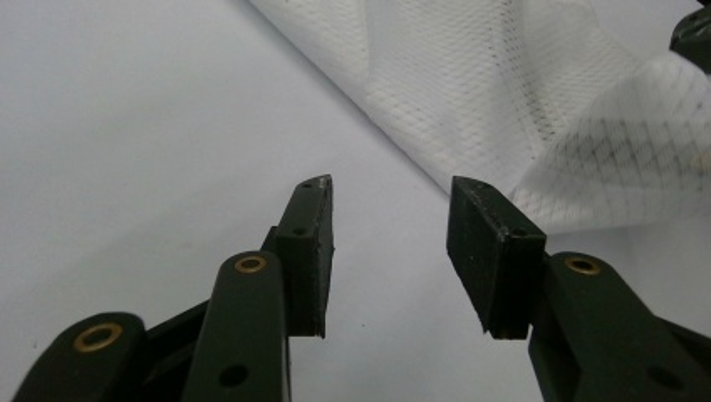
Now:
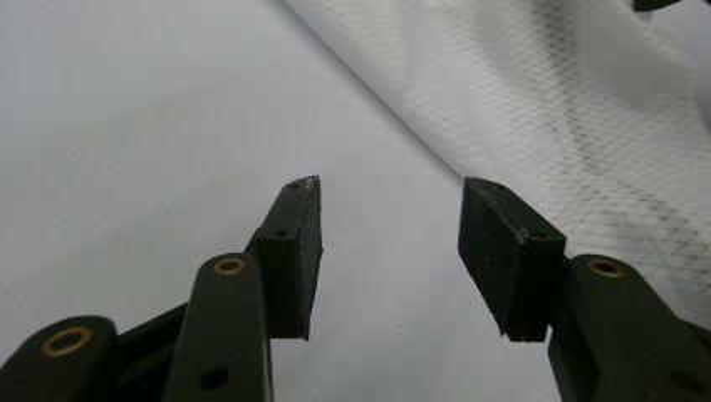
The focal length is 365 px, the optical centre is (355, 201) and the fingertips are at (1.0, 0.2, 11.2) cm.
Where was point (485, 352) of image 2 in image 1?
[465, 349]
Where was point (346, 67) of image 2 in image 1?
[307, 61]
